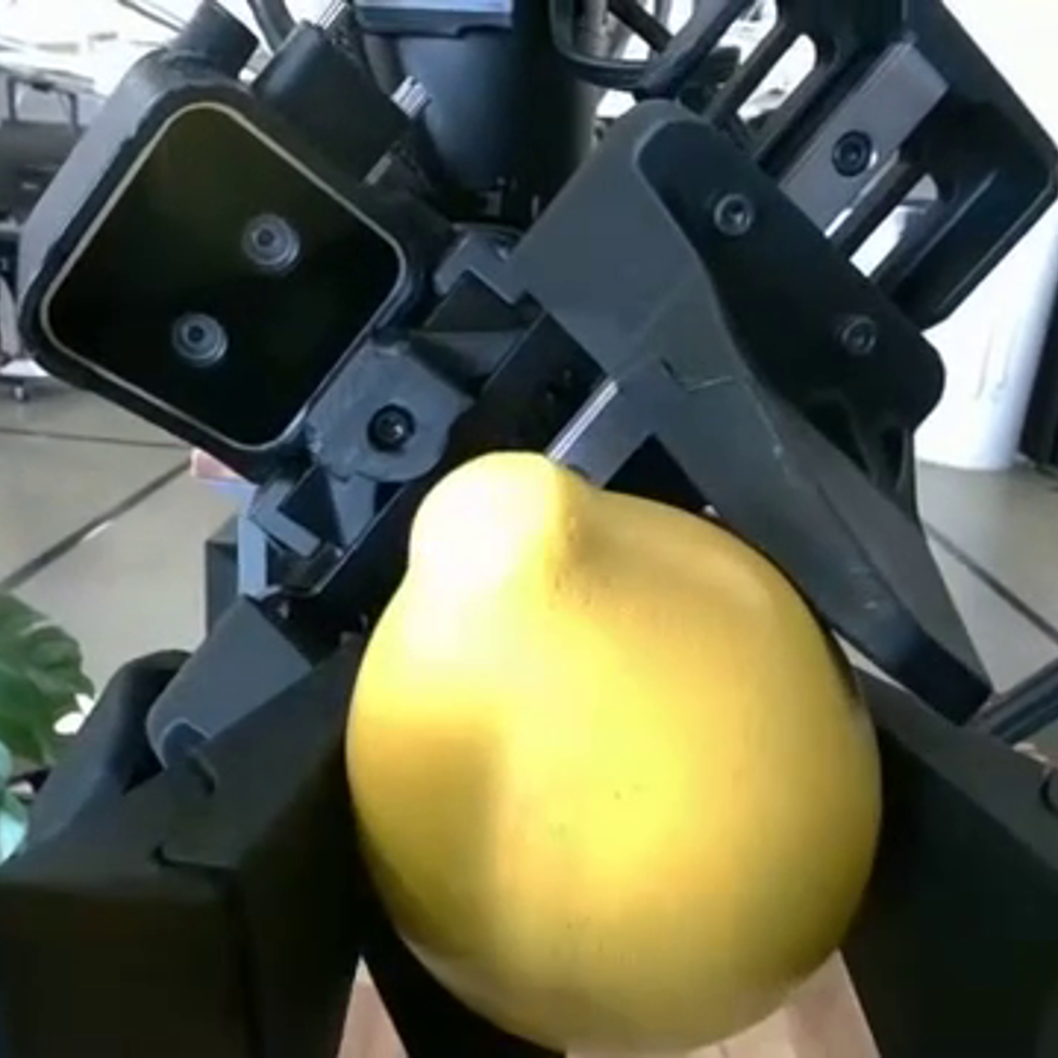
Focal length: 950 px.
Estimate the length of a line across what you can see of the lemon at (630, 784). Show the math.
Actual size ≈ 4.3 cm
Edge pixels: (357, 681), (868, 874)
Size in pixels = sqrt((868 - 357)^2 + (874 - 681)^2) = 546 px
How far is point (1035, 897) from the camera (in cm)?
6.3
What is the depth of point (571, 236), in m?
0.119
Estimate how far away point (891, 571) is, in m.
0.083
